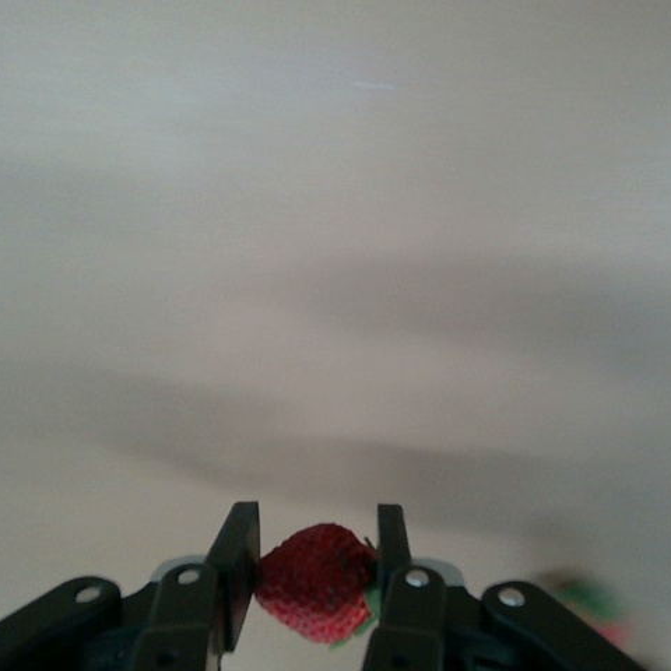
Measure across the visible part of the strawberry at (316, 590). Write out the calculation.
Real size ≈ 2.9 cm
Edges: (289, 626), (356, 539)
Apparent size = √((356 − 289)² + (626 − 539)²) = 110 px
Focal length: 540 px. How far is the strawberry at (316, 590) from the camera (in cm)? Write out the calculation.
Distance from the camera = focal length × real size / apparent size = 540 × 2.9 / 110 = 14.2 cm
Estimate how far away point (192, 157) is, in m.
0.205
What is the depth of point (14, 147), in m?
0.208
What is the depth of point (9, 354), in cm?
23.0
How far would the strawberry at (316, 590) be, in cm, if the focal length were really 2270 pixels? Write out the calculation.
Distance from the camera = focal length × real size / apparent size = 2270 × 2.9 / 110 = 59.8 cm
